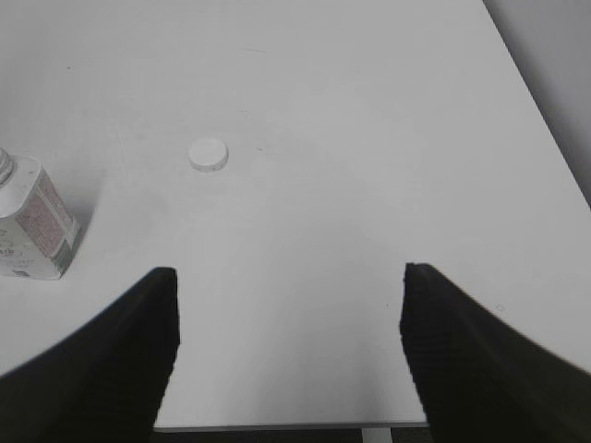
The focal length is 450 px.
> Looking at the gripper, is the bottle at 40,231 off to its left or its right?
Left.
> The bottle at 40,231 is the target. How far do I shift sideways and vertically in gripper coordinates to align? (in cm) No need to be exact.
Left by 19 cm, down by 9 cm.
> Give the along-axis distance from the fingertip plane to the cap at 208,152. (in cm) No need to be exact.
Approximately 35 cm.
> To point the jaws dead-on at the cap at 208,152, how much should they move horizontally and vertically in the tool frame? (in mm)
Left by 81 mm, down by 71 mm.
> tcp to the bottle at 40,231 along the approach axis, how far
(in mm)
Approximately 211 mm.
